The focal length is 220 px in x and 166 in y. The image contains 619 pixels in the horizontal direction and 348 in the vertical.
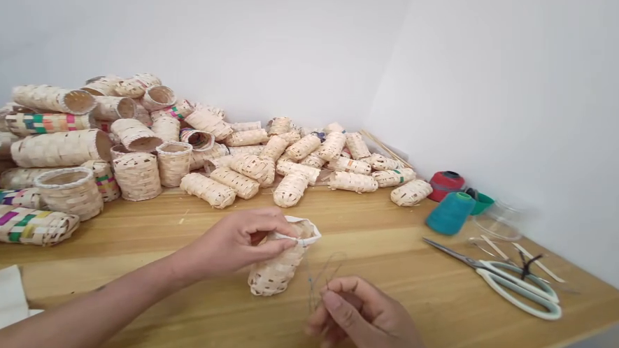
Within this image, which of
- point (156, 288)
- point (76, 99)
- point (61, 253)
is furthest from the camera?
point (76, 99)

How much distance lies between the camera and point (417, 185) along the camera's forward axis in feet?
1.872

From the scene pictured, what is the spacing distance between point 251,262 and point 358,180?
14.62 inches

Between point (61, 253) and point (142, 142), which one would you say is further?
point (142, 142)

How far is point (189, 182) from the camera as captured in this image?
424mm

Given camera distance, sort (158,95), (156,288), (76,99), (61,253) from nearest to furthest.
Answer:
(156,288), (61,253), (76,99), (158,95)

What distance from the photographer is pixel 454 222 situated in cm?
46.5

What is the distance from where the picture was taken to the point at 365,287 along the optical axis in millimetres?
250

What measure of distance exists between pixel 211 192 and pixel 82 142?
9.78 inches

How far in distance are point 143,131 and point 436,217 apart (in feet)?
1.999

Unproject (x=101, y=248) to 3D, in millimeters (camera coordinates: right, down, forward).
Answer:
(-287, 135, 302)

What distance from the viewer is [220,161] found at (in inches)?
19.69

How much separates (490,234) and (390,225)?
218 mm

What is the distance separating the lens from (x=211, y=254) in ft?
0.721

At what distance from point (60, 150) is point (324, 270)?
497 millimetres

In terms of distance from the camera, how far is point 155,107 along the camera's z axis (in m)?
0.490

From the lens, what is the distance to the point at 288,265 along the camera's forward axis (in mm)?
277

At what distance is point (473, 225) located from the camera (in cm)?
54.7

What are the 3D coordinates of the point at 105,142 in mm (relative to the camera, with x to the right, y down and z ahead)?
(-412, -81, 396)

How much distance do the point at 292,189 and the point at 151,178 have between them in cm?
26.9

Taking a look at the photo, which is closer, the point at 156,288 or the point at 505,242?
the point at 156,288

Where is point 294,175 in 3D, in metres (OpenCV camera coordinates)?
(-0.036, 0.002, 0.509)

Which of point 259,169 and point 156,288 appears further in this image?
point 259,169
